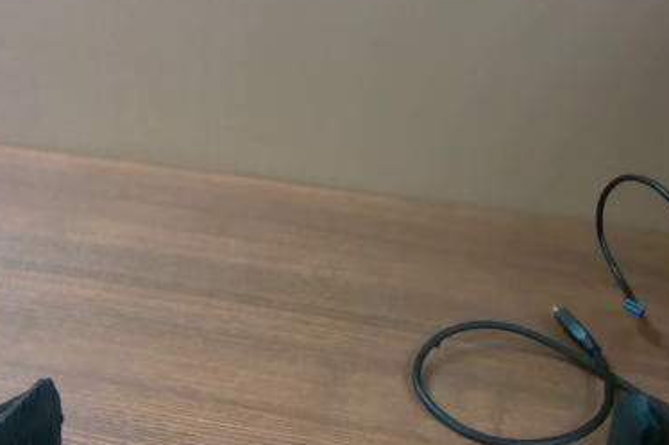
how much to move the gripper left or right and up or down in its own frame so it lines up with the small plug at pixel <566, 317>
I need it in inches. It's 6.4 in right and 7.1 in down.
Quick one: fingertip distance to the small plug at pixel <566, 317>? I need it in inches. About 14.8 in straight-line.
